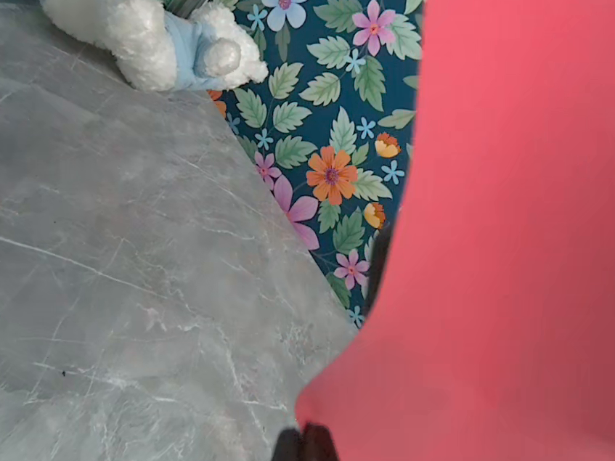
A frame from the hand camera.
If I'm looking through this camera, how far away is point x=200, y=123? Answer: about 0.703 meters
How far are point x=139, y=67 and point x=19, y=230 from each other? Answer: about 0.226 meters
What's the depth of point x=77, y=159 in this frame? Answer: about 0.522 meters
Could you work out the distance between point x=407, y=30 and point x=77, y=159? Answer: about 0.450 meters
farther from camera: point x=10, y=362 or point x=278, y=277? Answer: point x=278, y=277
